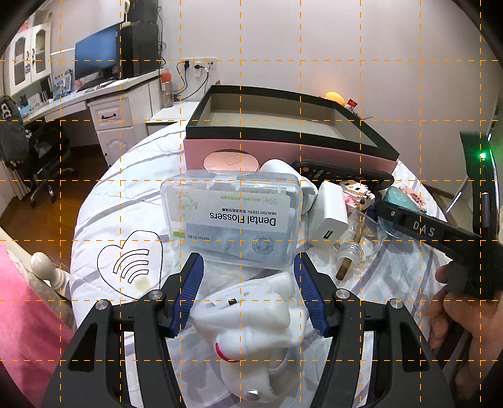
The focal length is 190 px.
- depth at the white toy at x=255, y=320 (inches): 3
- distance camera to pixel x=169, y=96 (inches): 44
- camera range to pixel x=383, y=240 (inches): 7
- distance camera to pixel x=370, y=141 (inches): 10
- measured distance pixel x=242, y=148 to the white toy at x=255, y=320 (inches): 6
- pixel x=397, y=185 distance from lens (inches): 10
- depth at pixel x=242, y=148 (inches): 8
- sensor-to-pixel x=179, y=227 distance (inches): 5
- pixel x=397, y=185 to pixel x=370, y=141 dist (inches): 3
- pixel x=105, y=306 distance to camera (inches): 2
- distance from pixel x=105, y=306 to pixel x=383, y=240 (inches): 9
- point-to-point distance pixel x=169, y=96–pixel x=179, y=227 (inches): 53
